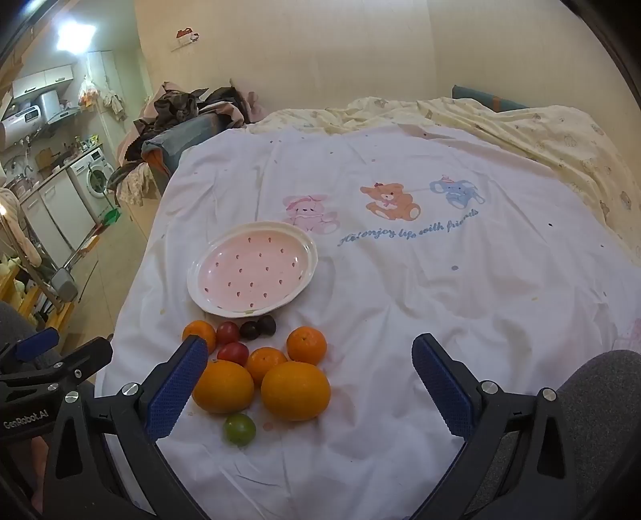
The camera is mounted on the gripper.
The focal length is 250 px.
Point <244, 233> appears at a camera distance of 41.8 cm.
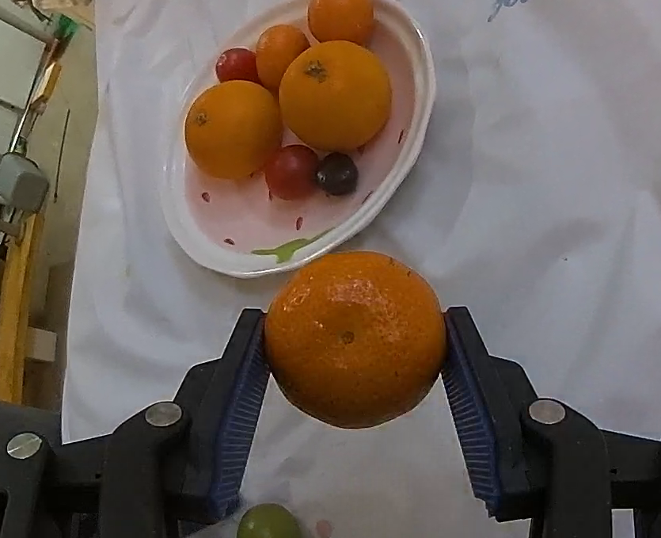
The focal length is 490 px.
Point <507, 302> appears at a camera distance of 20.1 cm.
